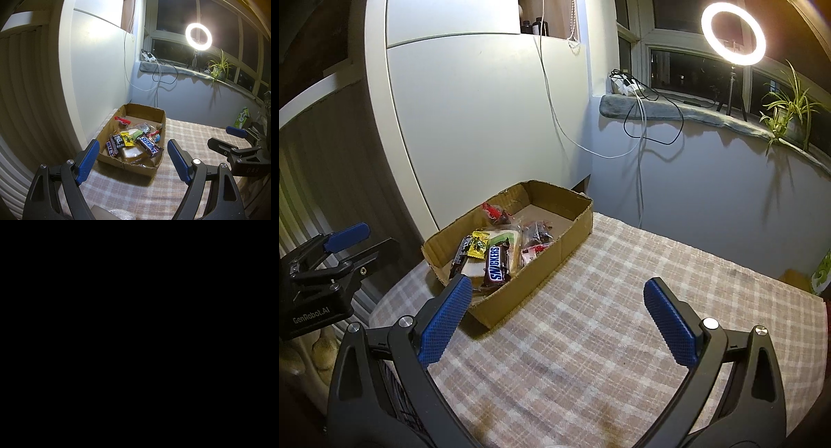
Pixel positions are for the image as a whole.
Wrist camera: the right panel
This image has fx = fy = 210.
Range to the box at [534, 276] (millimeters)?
277 mm.

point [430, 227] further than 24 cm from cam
Yes.

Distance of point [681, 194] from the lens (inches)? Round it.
26 in.

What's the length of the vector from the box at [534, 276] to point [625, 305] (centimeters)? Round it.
13 cm.

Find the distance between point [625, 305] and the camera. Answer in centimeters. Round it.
26 cm.

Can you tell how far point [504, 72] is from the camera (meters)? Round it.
0.39 m.

